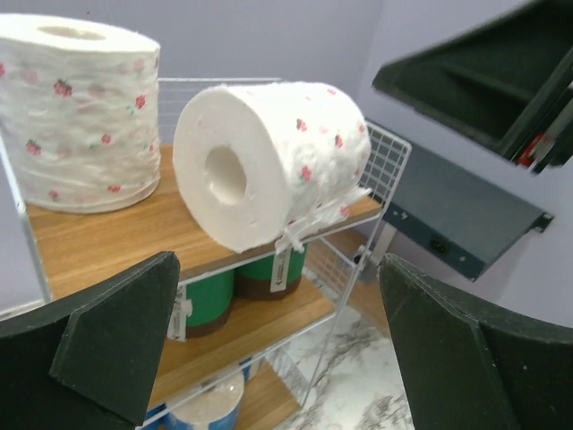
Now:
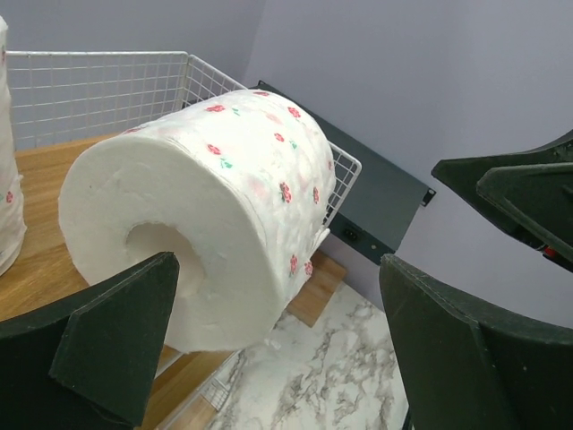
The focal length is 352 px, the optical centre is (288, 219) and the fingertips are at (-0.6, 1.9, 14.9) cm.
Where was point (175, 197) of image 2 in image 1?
[229, 127]
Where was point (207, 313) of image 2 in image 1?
[249, 215]
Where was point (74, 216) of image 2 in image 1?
[179, 153]
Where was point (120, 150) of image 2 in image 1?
[202, 99]
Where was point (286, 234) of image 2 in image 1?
[298, 149]
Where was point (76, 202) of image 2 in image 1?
[181, 141]
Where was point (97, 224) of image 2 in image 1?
[190, 156]
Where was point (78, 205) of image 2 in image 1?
[181, 144]
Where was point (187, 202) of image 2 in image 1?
[235, 128]
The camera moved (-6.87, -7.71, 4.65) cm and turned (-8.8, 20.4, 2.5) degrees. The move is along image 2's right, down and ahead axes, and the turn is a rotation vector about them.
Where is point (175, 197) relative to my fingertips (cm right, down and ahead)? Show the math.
Same point in image 1: (229, 127)
Lens distortion: small
Corrected for the turn = (229, 127) rotated by (8.8, -20.4, -2.5) degrees = (70, 54)
Disparity in y = 54 - 197 = -143 px
Pixels from centre = 54 - 219 = -165 px
Depth = (focal length * move down - pixels from centre * move ahead) / disparity = (352 * (-7.71) - (-165) * 4.65) / (-143) = (-2713.92 - (-767.25)) / (-143) = -1946.67 / (-143) = 13.6 cm
Right of the camera = (x - centre x) * depth / focal length = (175 - 288) * 13.6 / 352 = -4.4 cm
Down from the camera = (y - centre y) * depth / focal length = (197 - 219) * 13.6 / 352 = -0.8 cm
From the fingertips = (right, down, depth) - fingertips = (-4.4, -0.8, 13.6) - (-0.6, 1.9, 14.9) = (-3.8, -2.7, -1.3) cm
Is that point where the fingertips would close? no
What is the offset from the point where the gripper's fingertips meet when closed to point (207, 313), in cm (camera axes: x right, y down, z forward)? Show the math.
Same point in image 1: (249, 215)
Lens distortion: small
Corrected for the turn = (249, 215) rotated by (8.8, -20.4, -2.5) degrees = (107, 161)
Disparity in y = 161 - 313 = -152 px
Pixels from centre = 161 - 219 = -58 px
Depth = (focal length * move down - pixels from centre * move ahead) / disparity = (352 * (-7.71) - (-58) * 4.65) / (-152) = (-2713.92 - (-269.7)) / (-152) = -2444.22 / (-152) = 16.1 cm
Right of the camera = (x - centre x) * depth / focal length = (207 - 288) * 16.1 / 352 = -3.7 cm
Down from the camera = (y - centre y) * depth / focal length = (313 - 219) * 16.1 / 352 = 4.3 cm
From the fingertips = (right, down, depth) - fingertips = (-3.7, 4.3, 16.1) - (-0.6, 1.9, 14.9) = (-3.1, 2.4, 1.2) cm
Is that point where the fingertips would close? no
